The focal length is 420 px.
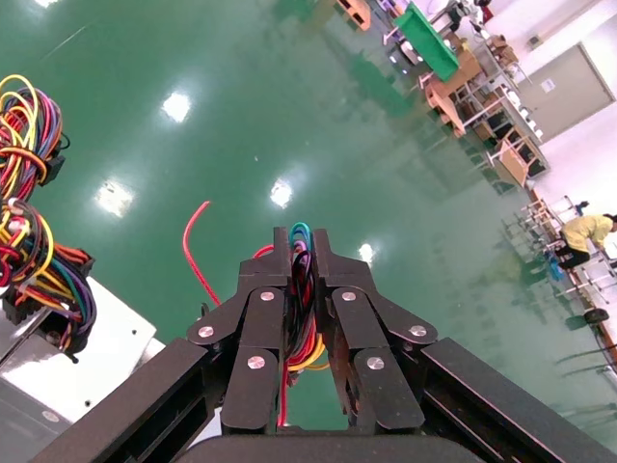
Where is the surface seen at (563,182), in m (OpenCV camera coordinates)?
(3.750, -0.718, 6.513)

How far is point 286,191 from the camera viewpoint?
2.21 m

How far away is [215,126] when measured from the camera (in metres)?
2.02

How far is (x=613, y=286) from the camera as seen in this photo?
18.347 feet

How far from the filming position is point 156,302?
1.37 metres

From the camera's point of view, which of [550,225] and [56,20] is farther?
[550,225]

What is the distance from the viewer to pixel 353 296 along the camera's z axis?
4.48 inches

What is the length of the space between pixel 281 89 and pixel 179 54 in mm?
744

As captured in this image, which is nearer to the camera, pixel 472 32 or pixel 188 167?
pixel 188 167

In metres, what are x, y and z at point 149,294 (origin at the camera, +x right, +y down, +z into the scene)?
(-0.533, 0.212, 1.369)

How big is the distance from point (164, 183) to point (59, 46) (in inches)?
26.29

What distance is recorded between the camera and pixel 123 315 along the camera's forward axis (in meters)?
0.29

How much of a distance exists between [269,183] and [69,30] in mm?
1086

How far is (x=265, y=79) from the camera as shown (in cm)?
256.1

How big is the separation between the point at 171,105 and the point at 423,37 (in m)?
3.89

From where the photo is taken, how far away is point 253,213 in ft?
6.38

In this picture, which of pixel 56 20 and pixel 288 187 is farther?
pixel 288 187

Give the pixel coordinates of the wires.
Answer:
(302,288)
